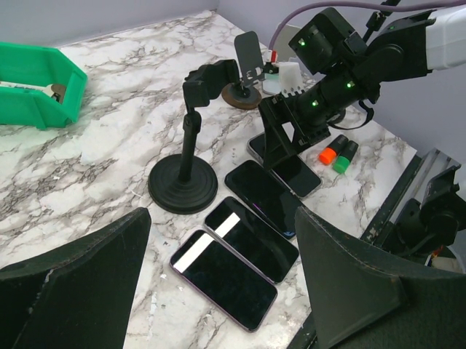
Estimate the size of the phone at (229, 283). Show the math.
Actual span ~ 14.5 cm
Endpoints: (182, 245), (266, 313)
Span in pixels = sqrt((266 - 182)**2 + (313 - 245)**2) = 108 px
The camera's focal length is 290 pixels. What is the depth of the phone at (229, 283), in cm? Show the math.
Depth = focal length * actual span / span in pixels = 290 * 14.5 / 108 = 38.9 cm
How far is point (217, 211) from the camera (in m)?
0.445
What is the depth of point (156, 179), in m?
0.448
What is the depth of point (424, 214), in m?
0.428
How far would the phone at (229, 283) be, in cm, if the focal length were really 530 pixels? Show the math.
Depth = focal length * actual span / span in pixels = 530 * 14.5 / 108 = 71.2 cm
